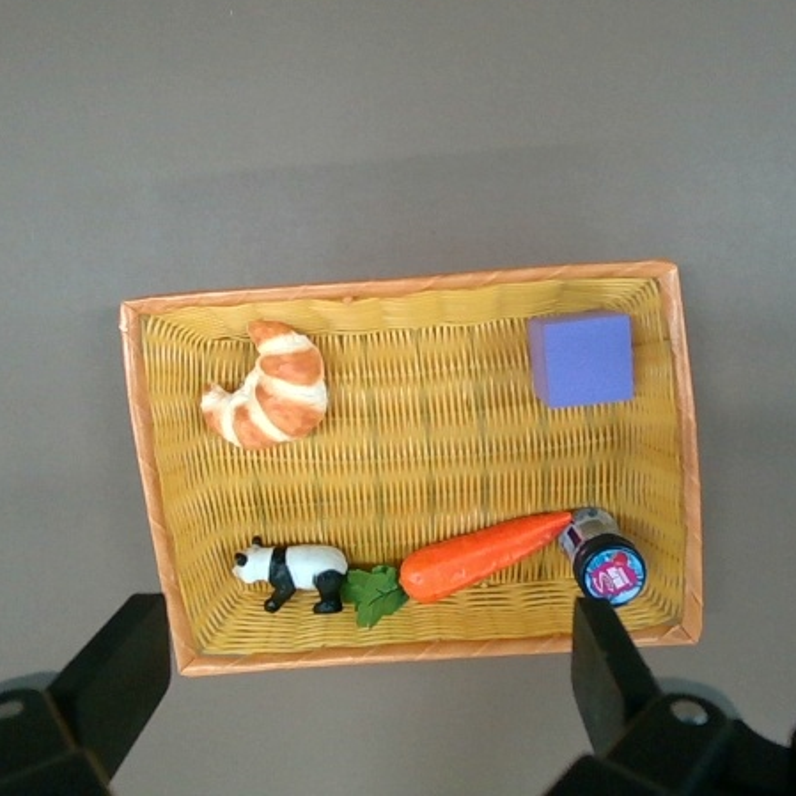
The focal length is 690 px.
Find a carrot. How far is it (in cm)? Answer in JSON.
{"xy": [449, 566], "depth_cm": 53.2}
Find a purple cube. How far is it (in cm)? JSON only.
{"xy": [578, 351], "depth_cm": 47.9}
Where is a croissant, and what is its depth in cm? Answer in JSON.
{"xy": [279, 405], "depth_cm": 50.1}
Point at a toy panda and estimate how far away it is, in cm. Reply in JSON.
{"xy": [298, 566], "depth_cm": 53.5}
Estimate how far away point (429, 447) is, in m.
0.554
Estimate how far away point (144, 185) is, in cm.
53.6
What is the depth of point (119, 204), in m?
0.538
